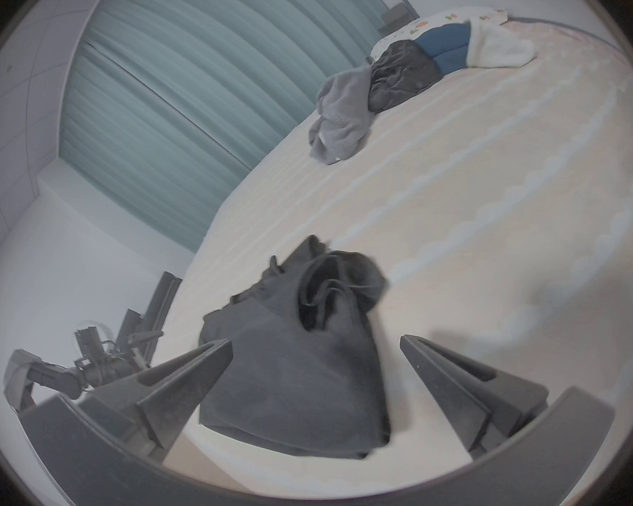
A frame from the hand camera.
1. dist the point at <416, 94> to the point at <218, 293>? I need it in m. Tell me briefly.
Best guess: 0.614 m.
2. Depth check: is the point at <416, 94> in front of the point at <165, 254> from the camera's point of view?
Yes.
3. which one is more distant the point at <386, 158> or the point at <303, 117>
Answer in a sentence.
The more distant is the point at <303, 117>.
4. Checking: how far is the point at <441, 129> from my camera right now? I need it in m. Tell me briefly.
Somewhere near 0.184 m.
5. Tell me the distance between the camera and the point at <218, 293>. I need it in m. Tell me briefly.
Around 0.410 m.
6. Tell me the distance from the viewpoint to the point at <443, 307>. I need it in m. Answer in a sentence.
Its depth is about 0.109 m.
